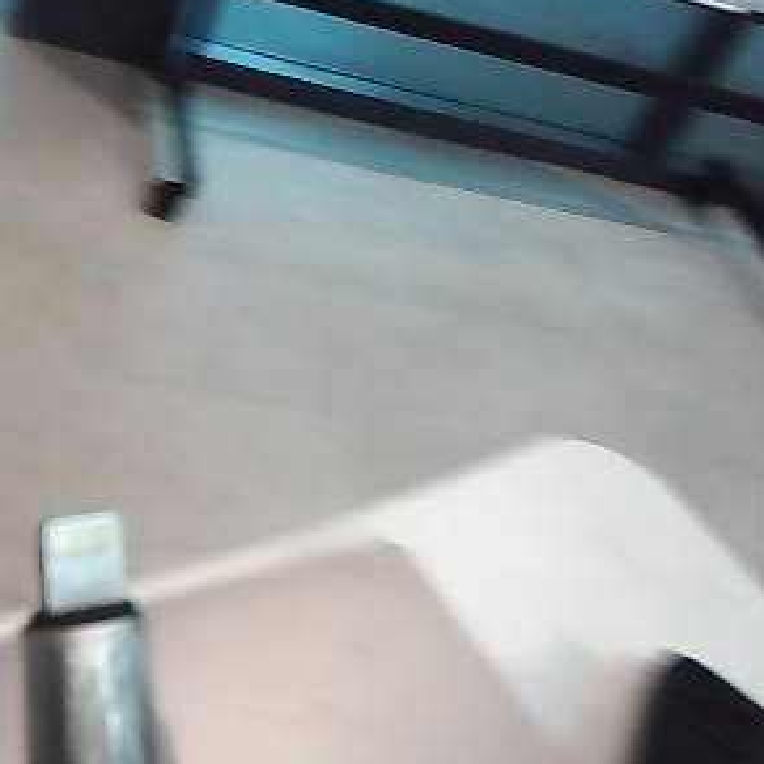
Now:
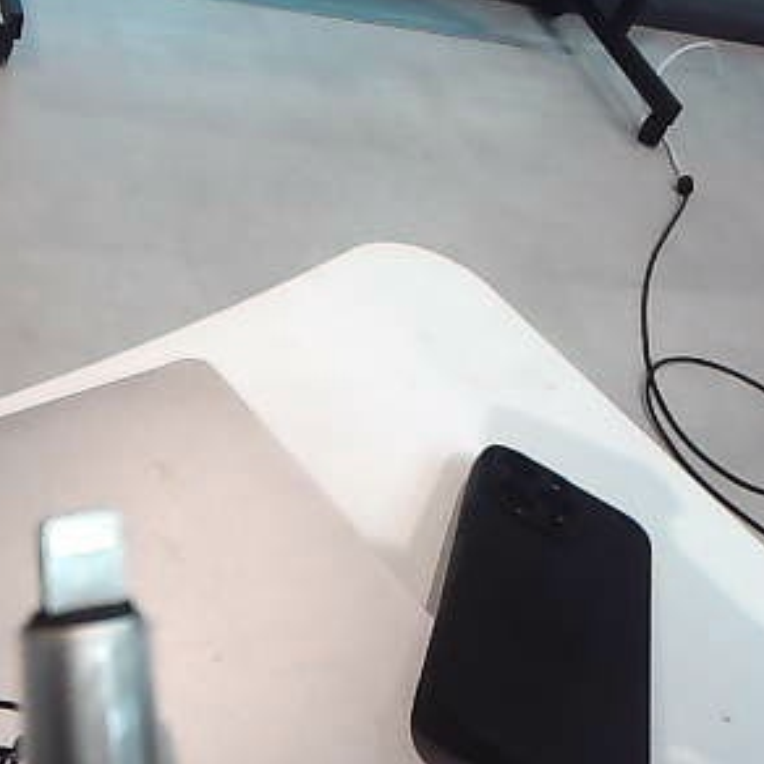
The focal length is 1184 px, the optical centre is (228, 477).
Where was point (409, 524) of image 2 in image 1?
[582, 724]
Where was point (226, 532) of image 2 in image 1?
[409, 715]
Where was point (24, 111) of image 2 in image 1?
[191, 264]
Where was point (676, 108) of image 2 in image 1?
out of view
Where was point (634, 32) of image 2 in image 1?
out of view
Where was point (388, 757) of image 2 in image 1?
out of view
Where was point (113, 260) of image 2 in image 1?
[257, 409]
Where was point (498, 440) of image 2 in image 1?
[675, 648]
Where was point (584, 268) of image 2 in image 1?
[724, 455]
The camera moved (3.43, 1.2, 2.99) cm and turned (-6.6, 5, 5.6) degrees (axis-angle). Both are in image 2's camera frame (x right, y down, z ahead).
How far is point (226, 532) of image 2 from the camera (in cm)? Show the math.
In image 1: (409, 715)
Lens distortion: small
Corrected for the turn = (409, 715) rotated by (6.6, -5, -5.6) degrees = (318, 561)
Parallax in x = 318 − 226 = 92 px
Pixels from centre = 318 − 228 = 90 px
Depth = (focal length × move right − pixels from centre × move ahead) ÷ parallax = (1184 × 3.43 − 90 × 2.99) ÷ 92 = (4061.12 − 269.1) ÷ 92 = 3792.02 ÷ 92 = 41.2 cm
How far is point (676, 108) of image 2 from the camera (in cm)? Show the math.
In image 1: out of view, so can't triangulate
Estimated depth ≈ 224.1 cm
